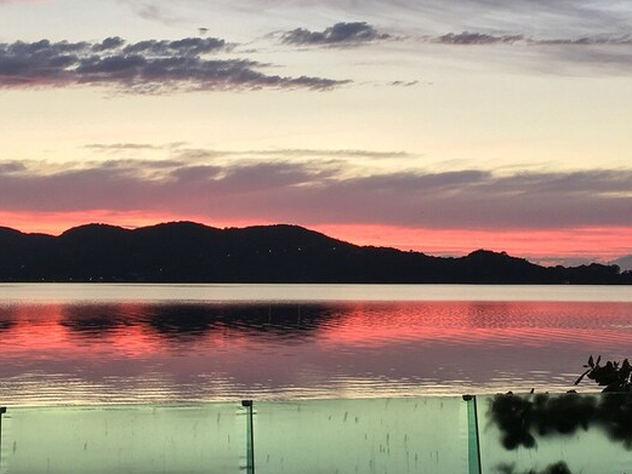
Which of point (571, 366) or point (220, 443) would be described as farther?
point (571, 366)

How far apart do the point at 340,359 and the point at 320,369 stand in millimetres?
7290

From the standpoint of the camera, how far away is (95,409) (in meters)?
14.1

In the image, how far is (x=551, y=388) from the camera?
2113 inches

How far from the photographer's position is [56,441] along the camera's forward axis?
13696 millimetres

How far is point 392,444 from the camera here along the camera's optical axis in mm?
14554

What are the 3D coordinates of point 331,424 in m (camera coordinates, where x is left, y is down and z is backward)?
(-0.19, 2.26, -14.55)

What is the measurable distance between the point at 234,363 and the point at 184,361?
306 cm

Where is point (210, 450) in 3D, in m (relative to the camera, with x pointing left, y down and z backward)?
(1.23, 2.50, -14.15)

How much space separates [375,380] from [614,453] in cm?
4442

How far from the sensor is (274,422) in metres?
14.4

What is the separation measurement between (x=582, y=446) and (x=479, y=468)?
144 cm

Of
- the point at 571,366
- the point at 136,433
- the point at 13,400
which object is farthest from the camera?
the point at 571,366

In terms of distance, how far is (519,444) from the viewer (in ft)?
48.5

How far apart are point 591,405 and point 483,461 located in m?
1.70

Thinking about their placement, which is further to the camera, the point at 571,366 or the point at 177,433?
the point at 571,366

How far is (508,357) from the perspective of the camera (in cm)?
7648

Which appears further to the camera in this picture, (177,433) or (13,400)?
(13,400)

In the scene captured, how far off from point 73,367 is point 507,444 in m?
53.8

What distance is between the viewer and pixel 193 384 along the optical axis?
56.9 metres

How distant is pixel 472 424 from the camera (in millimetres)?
14670

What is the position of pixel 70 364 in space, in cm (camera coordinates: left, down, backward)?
(1386, 722, -6843)

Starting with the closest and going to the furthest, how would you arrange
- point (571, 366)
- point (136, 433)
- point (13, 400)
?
point (136, 433) → point (13, 400) → point (571, 366)
